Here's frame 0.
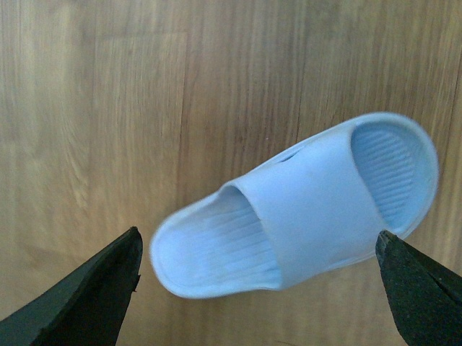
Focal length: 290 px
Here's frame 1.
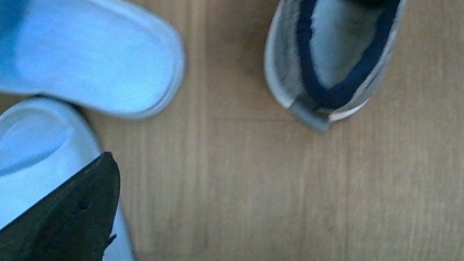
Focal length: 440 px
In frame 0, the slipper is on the right.
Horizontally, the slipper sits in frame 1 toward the left.
